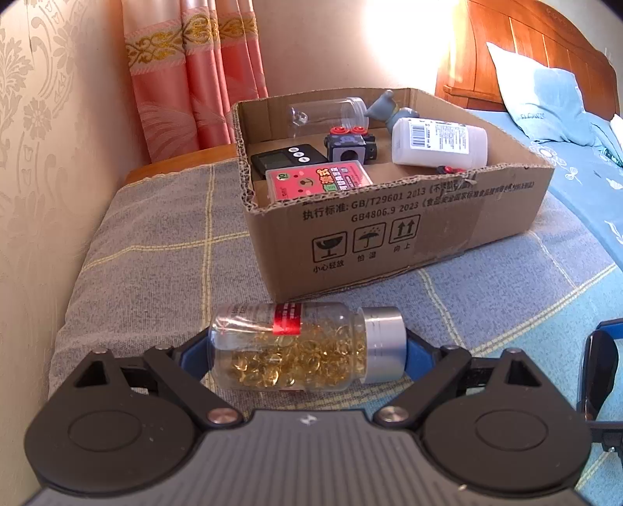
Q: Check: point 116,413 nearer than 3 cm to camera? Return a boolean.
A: false
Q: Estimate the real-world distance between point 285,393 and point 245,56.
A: Measured point to point, point 285,393 and point 245,56 are 63.9 cm apart.
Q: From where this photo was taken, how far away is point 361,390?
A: From where the picture was taken, point 361,390 is about 14.7 cm away.
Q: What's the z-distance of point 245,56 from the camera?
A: Along the camera's viewing axis, point 245,56 is 50.0 cm out.
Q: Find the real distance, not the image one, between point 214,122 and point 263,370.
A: The estimated distance from point 263,370 to point 214,122 is 44.3 cm.
